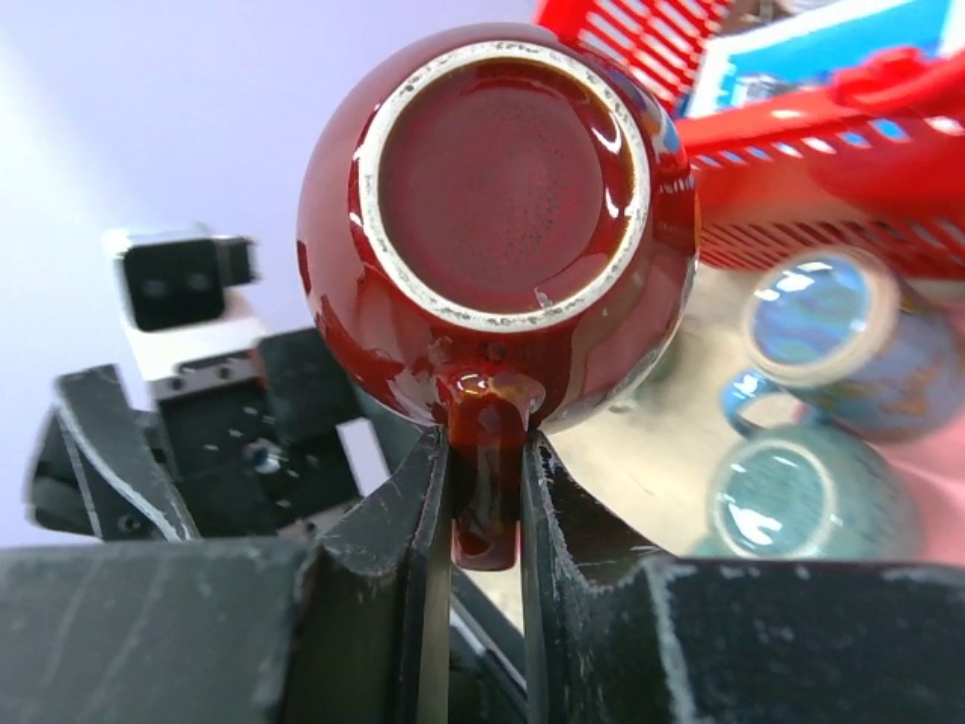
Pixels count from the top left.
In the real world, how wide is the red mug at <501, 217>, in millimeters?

Approx. 84 millimeters

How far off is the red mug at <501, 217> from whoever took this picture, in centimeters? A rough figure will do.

Approx. 11 centimeters

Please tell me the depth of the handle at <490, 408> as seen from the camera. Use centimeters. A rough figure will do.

Approx. 12 centimeters

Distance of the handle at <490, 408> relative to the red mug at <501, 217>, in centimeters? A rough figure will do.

Approx. 4 centimeters

